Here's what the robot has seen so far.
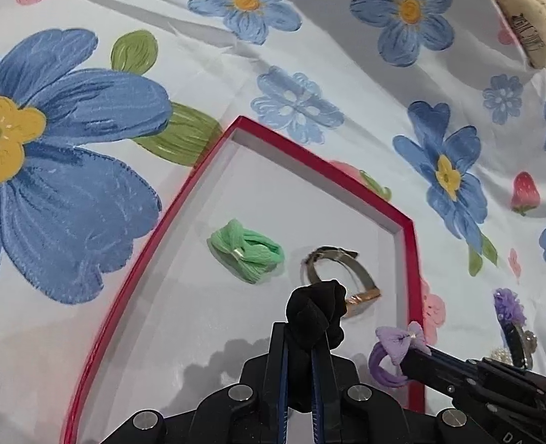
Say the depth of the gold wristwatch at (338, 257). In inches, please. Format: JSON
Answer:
{"result_in": 10.1}
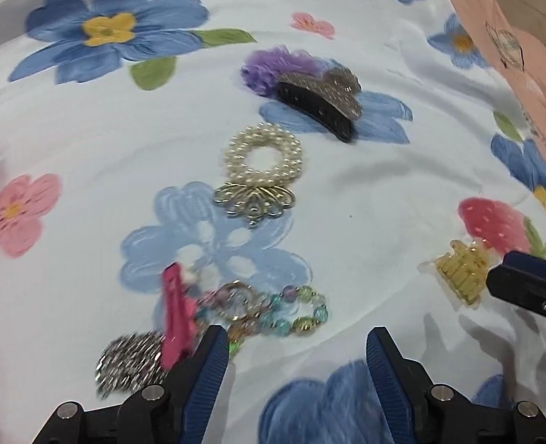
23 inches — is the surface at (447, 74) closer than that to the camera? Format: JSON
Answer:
{"result": true}
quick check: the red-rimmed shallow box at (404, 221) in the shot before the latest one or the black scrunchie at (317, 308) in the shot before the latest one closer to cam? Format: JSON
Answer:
{"result": "black scrunchie"}
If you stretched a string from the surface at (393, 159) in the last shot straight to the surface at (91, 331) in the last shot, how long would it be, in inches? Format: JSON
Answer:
{"result_in": 10.2}
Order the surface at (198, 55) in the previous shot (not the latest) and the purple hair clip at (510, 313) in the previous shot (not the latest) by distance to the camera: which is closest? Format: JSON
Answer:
{"result": "surface at (198, 55) in the previous shot (not the latest)"}
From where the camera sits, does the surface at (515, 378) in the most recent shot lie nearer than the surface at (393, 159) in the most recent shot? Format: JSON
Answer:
{"result": true}
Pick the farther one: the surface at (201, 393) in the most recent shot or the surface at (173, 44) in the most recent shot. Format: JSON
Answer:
{"result": "surface at (173, 44) in the most recent shot"}
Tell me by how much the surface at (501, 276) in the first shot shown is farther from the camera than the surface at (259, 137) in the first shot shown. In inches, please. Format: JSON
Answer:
{"result_in": 7.2}
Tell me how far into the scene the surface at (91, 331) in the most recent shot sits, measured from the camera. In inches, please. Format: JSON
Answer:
{"result_in": 5.5}
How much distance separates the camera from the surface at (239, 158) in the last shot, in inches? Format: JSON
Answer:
{"result_in": 8.7}
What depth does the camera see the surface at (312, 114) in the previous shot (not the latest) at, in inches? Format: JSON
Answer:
{"result_in": 13.8}
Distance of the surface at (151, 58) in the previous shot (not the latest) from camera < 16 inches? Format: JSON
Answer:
{"result": true}
